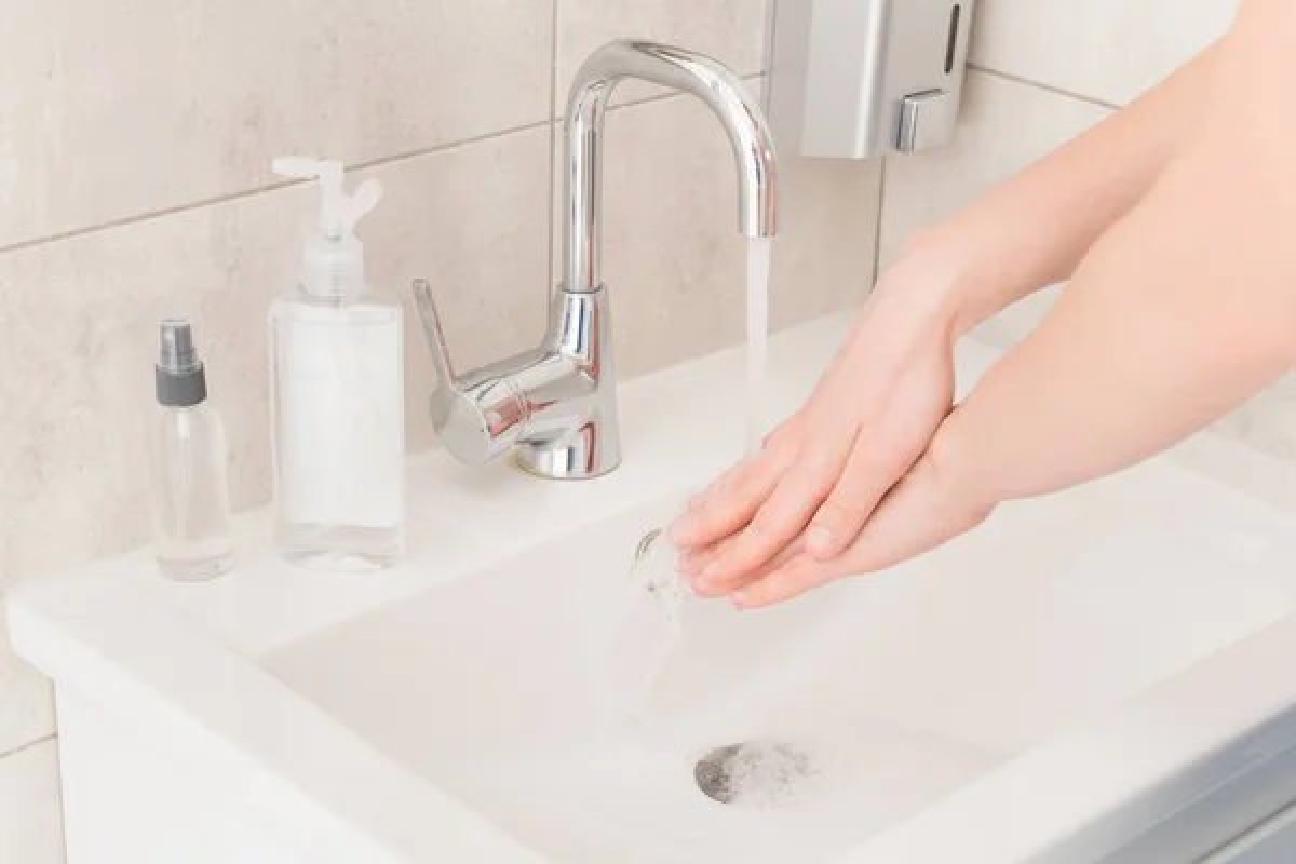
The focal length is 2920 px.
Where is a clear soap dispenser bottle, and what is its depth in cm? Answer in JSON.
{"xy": [335, 392], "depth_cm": 129.4}
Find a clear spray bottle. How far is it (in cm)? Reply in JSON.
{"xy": [186, 465], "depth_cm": 129.5}
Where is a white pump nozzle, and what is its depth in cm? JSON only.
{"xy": [335, 227], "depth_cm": 127.8}
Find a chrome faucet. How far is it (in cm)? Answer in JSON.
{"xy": [579, 314], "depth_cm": 139.6}
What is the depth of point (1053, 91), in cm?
154.0
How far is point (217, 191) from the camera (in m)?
1.304
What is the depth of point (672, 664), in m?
1.411
